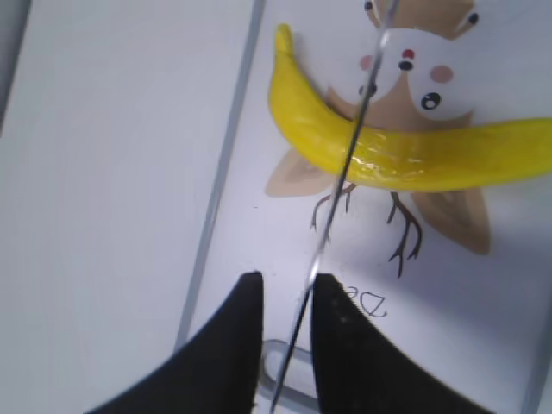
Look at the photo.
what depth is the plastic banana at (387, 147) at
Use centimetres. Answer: about 23.0 centimetres
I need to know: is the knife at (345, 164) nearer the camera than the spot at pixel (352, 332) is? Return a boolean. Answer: false
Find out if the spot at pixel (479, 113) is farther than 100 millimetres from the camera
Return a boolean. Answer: true
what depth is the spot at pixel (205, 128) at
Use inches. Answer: about 11.9 inches
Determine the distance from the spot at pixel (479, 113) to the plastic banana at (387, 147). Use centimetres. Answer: about 6.5 centimetres
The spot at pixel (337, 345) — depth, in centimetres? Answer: about 8.2 centimetres
